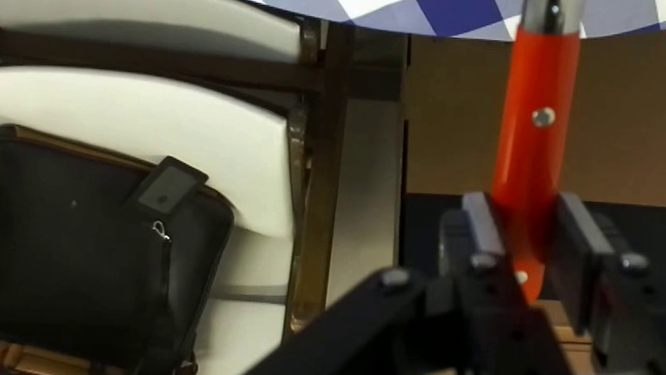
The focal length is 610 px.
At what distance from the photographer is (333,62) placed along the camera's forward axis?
0.835m

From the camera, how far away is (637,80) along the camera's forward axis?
902 millimetres

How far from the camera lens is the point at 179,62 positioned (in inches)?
32.42

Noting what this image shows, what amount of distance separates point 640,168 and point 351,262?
499mm

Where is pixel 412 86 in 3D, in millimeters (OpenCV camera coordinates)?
(123, -156, 924)

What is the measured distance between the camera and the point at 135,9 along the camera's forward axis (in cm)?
83.2

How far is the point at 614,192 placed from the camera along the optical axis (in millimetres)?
818

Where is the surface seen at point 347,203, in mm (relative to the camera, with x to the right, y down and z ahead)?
(29, 29, 1120)

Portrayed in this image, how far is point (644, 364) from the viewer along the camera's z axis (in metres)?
0.097

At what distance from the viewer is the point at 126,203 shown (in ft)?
2.886

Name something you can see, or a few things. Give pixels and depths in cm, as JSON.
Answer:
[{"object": "black bag", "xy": [60, 255], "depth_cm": 85.9}]

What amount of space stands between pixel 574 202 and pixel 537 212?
0.011 m

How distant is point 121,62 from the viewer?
830mm

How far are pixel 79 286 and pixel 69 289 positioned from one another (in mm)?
12

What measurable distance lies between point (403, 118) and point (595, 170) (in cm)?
28.9

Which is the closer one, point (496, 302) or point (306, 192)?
point (496, 302)

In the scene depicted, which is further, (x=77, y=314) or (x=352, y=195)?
(x=352, y=195)

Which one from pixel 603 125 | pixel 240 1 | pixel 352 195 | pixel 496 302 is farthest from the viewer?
pixel 352 195
